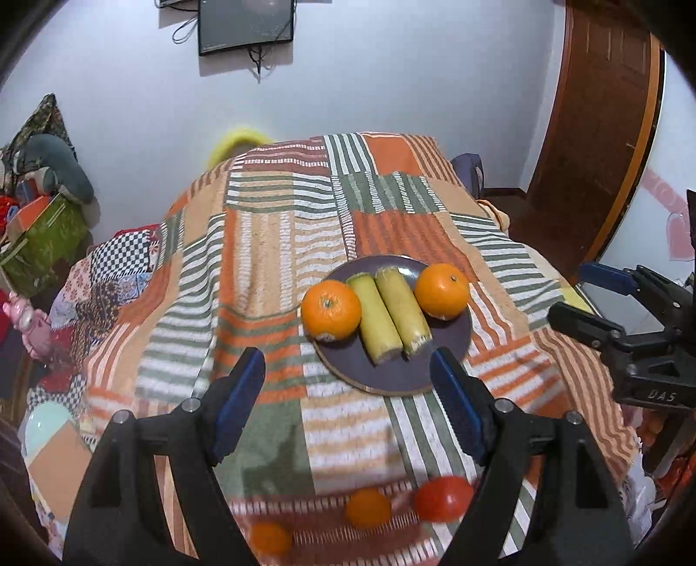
the dark purple plate at pixel column 383, row 375 distance from lens - 267 mm.
farther one between the cloth-covered table at pixel column 270, row 244 and the spot at pixel column 396, row 423 - The cloth-covered table at pixel column 270, row 244.
camera range to the red tomato at pixel column 444, row 499 - 147 mm.
the spot at pixel column 438, row 103 rearward offset from the spot at pixel column 346, row 353 - 927 mm.
estimated depth of the spot at pixel column 316, row 400 - 249 mm.
the spot at pixel column 384, row 81 camera depth - 1051 mm.
measured depth of the spot at pixel column 361, row 510 - 153 mm.
